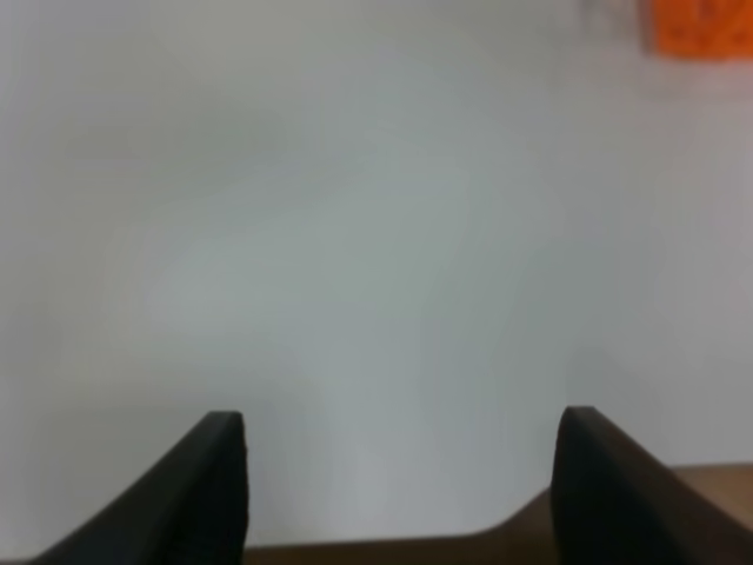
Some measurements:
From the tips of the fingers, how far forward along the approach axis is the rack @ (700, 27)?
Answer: 31.5cm
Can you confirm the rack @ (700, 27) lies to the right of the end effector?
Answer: yes
